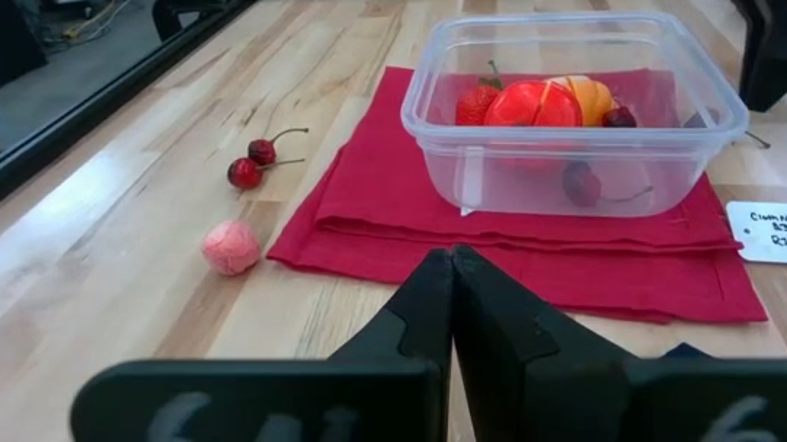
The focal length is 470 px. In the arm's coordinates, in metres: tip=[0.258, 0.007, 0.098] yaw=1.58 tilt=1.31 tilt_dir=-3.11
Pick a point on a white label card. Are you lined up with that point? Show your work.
White label card: at (786, 233)
Spot straight below the gripper: below the image
Gap right in the image ≈ 0.194 m
Gap up in the image ≈ 0.117 m
Image right, in the arm's axes = (cos(yaw), sin(yaw)) = (cos(1.58), sin(1.58)) = (-0.009, 1.000)
Image up, in the arm's axes = (-sin(yaw), cos(yaw)) = (-1.000, -0.009)
Move = gap right × image right + gap up × image up = 0.194 × (-0.009, 1.000) + 0.117 × (-1.000, -0.009) = (-0.119, 0.193) m
Goal = tip + move = (0.258, 0.007) + (-0.119, 0.193) = (0.139, 0.200) m
Length of the move = √((-0.119)² + 0.193²) = 0.227 m
Lined up (within 0.02 m)? 0.227 ≥ 0.02, so no
